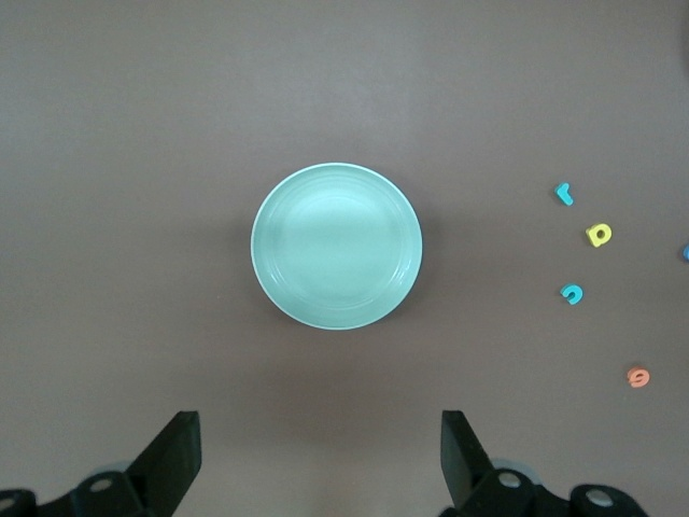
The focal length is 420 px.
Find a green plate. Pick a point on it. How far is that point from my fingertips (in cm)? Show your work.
Where the fingertips would meet: at (321, 421), depth ~ 16.4 cm
Green plate: at (336, 236), depth ~ 49.5 cm
Ahead = object depth - fingertip depth = 49.5 - 16.4 = 33.1 cm
Right of the fingertips ~ -0.3 cm
Down from the fingertips ~ -9.4 cm
Distance = sqrt(ahead**2 + right**2 + down**2) = sqrt(33.1**2 + (-0.3)**2 + (-9.4)**2) = 34.4 cm
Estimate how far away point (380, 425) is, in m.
0.568
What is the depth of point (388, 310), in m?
0.499
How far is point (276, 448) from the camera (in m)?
0.575
